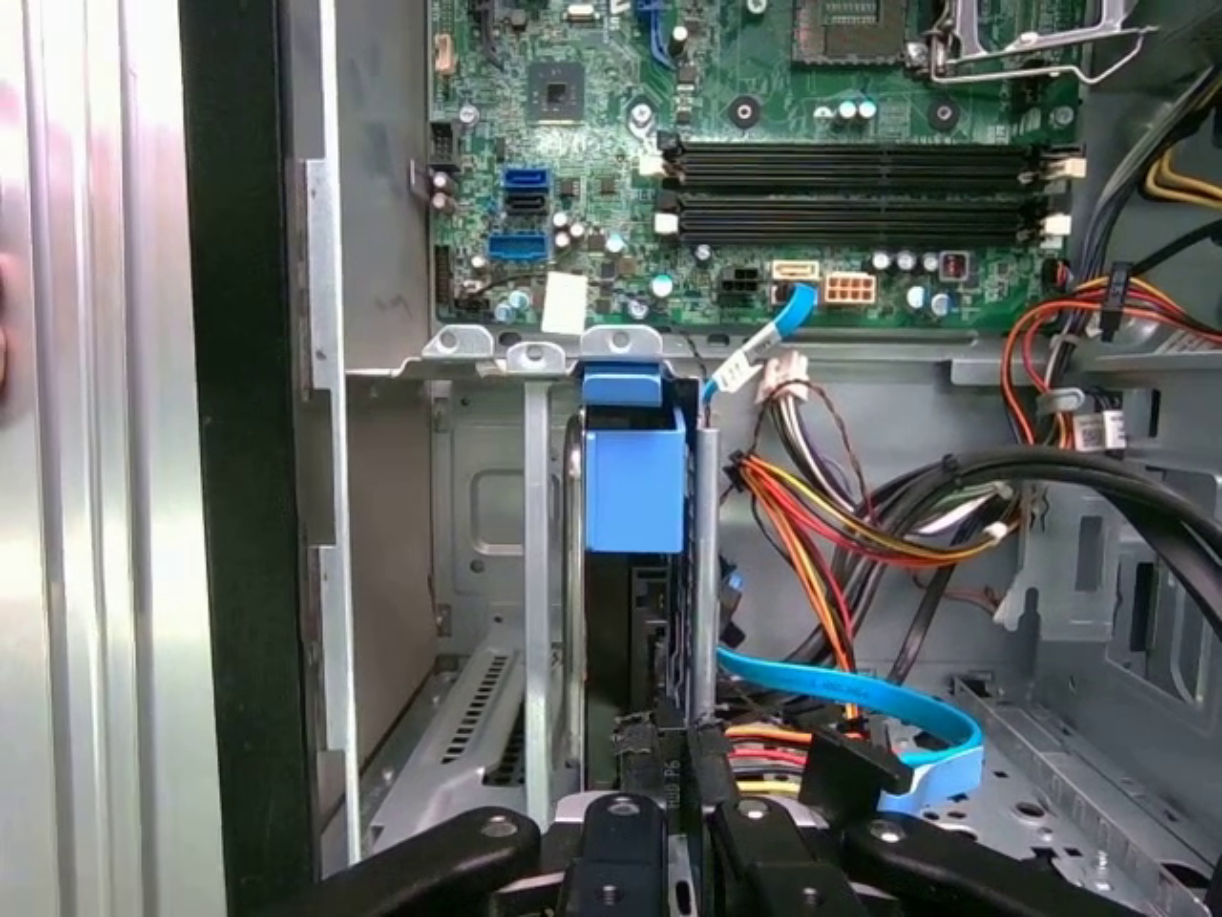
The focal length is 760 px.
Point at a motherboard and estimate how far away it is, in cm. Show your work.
Position in the image: (684, 161)
Endpoints: (430, 166), (1083, 166)
Size in the image = 1083 - 430 = 653 px
Real size ~ 23.8 cm
Depth = focal length * real size / size in the image = 760 * 23.8 / 653 = 27.7 cm
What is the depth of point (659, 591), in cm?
17.0
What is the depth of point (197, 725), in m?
0.34
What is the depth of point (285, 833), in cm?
15.6
